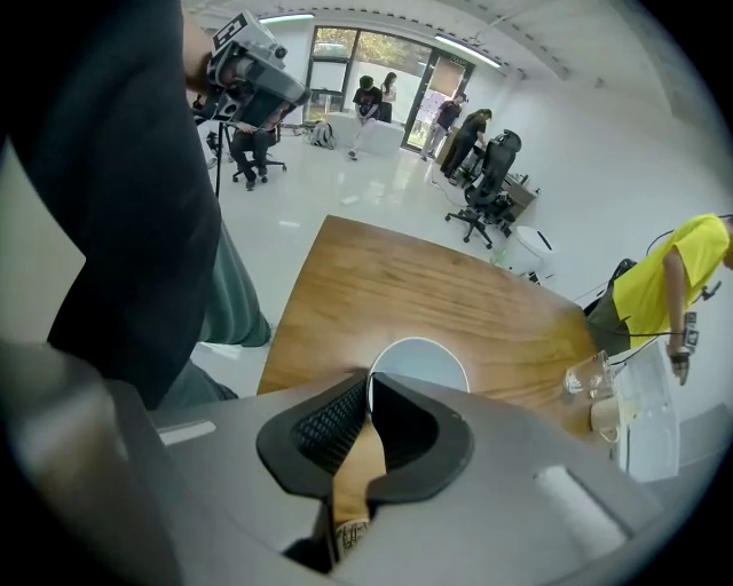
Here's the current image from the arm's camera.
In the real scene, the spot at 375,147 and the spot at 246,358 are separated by 3.53 m, point to point.
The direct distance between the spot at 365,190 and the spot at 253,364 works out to 1.97 m.
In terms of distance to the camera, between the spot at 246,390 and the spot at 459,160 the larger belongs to the spot at 459,160.
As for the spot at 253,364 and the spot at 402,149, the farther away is the spot at 402,149.
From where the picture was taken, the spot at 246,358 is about 0.71 m away.
